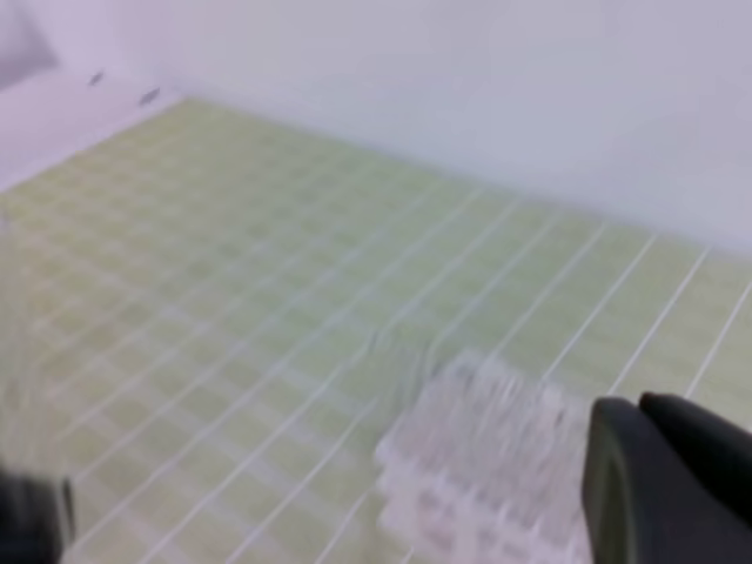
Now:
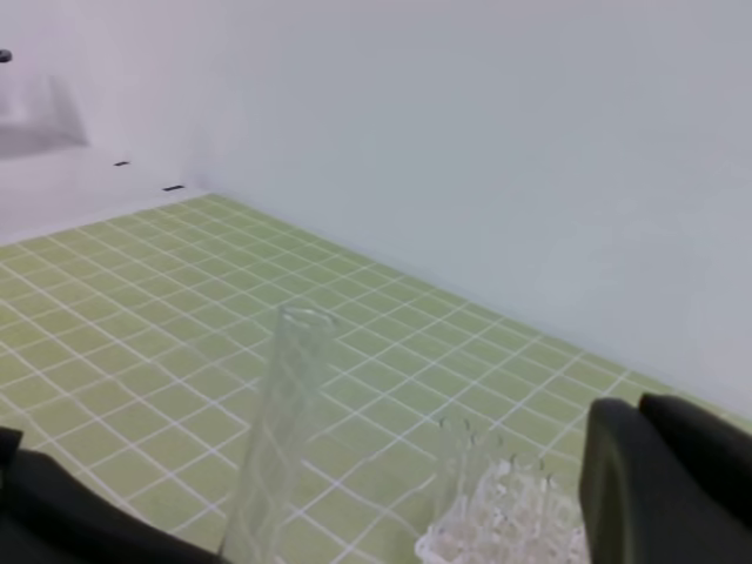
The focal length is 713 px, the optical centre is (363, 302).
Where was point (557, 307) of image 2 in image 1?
[536, 171]
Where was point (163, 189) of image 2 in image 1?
[139, 101]
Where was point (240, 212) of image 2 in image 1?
[216, 114]
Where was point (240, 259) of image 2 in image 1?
[218, 167]
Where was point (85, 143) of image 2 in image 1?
[56, 62]
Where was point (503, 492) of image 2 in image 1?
[462, 383]
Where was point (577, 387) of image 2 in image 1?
[557, 253]
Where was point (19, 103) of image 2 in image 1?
out of view
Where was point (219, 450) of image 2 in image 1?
[208, 371]
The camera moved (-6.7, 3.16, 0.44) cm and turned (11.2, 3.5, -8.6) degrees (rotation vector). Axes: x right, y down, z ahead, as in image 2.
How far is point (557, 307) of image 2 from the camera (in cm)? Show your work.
In image 1: (536, 171)
Lens distortion: small
Without the rotation = (536, 171) rotated by (-11.2, -3.5, 8.6) degrees = (495, 335)
Parallax in x = 495 - 557 = -62 px
Pixels from centre = 495 - 363 = 132 px
Depth = (focal length * move right - pixels from centre * move ahead) / parallax = (713 * (-6.7) - 132 * 0.44) / (-62) = (-4777.1 - 58.08) / (-62) = -4835.18 / (-62) = 78.0 cm
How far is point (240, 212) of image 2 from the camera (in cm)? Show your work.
In image 1: (216, 114)
Lens distortion: small
Without the rotation = (216, 114) rotated by (-11.2, -3.5, 8.6) degrees = (195, 233)
Parallax in x = 195 - 240 = -45 px
Pixels from centre = 195 - 363 = -168 px
Depth = (focal length * move right - pixels from centre * move ahead) / parallax = (713 * (-6.7) - (-168) * 0.44) / (-45) = (-4777.1 - (-73.92)) / (-45) = -4703.18 / (-45) = 104.5 cm
